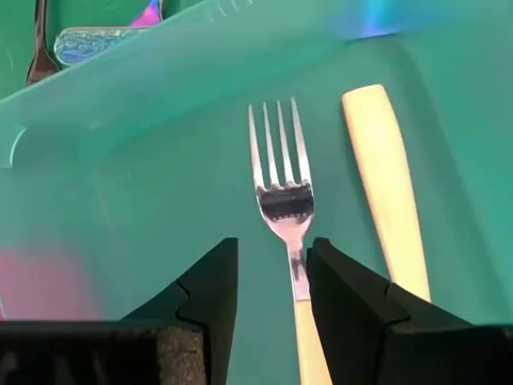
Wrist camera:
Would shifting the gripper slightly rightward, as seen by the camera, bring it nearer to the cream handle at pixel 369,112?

yes

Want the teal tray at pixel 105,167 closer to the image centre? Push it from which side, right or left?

left

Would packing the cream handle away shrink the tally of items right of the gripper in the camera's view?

yes

